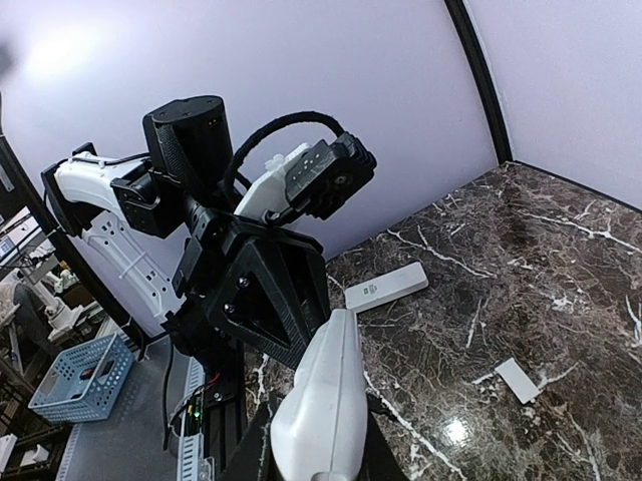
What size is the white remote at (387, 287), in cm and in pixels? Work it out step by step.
Real size ~ 13.6 cm
Endpoints: (346, 303), (425, 273)
Size in pixels = sqrt((425 - 346)**2 + (303 - 273)**2) = 85 px
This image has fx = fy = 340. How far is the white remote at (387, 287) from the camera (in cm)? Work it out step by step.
Depth = focal length * real size / size in pixels = 340 * 13.6 / 85 = 54.4 cm
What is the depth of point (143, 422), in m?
0.526
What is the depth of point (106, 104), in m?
0.549
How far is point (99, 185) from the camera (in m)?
0.333
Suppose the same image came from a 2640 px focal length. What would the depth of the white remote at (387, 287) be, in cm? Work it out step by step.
Depth = focal length * real size / size in pixels = 2640 * 13.6 / 85 = 422.4 cm
